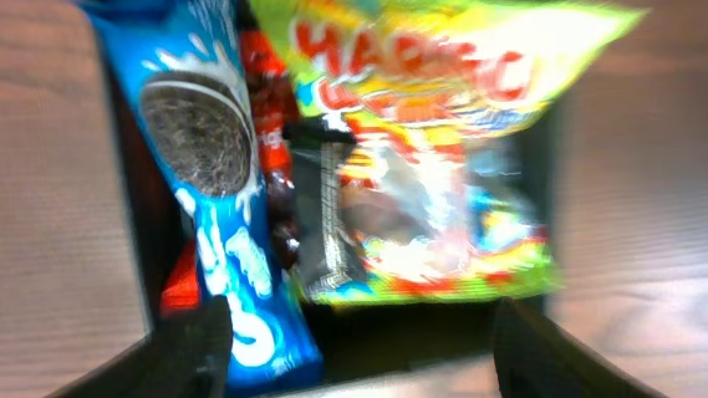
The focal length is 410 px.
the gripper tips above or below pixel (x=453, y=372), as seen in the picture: above
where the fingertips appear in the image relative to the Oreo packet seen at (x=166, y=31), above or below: below
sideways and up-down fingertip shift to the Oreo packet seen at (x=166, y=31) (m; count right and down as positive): (-0.059, -0.058)
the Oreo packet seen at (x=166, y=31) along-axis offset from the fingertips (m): 0.060
